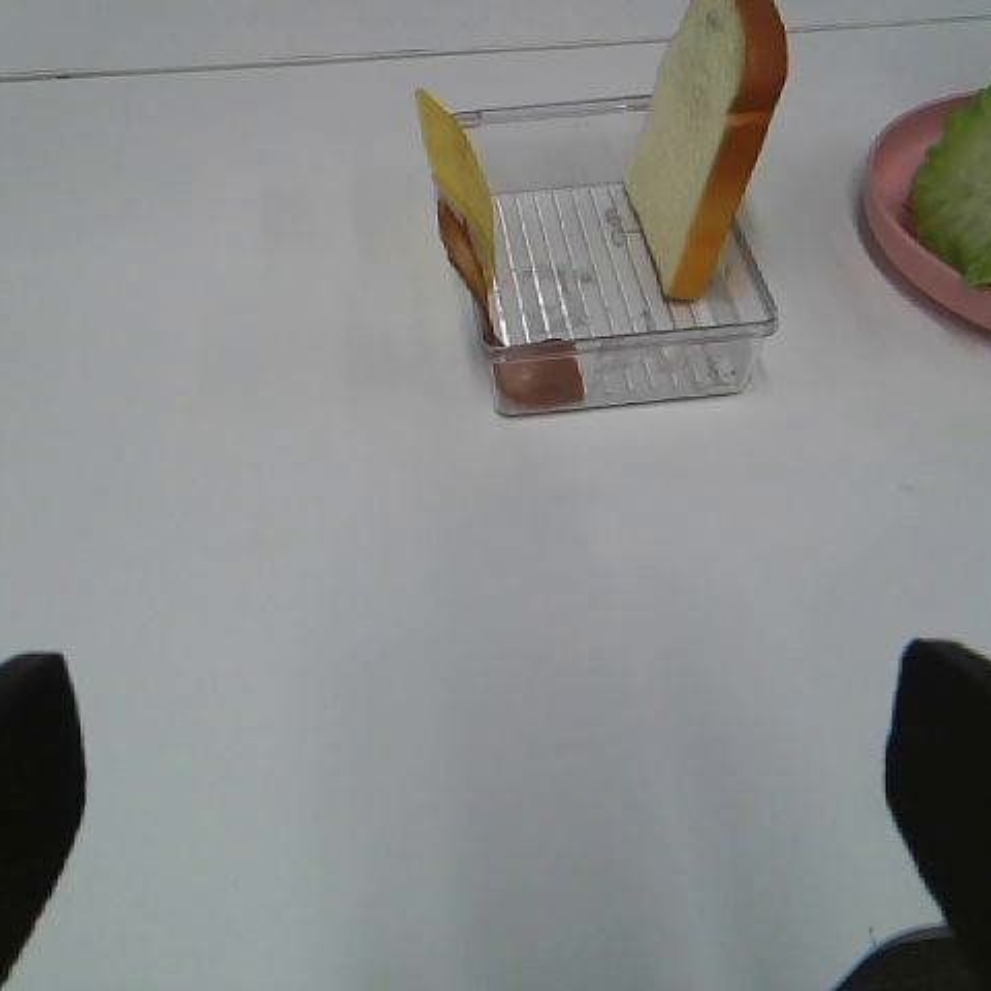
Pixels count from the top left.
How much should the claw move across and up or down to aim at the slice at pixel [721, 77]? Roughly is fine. Right 4in / up 3in.
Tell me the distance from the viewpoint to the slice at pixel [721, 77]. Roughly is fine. ~18in.
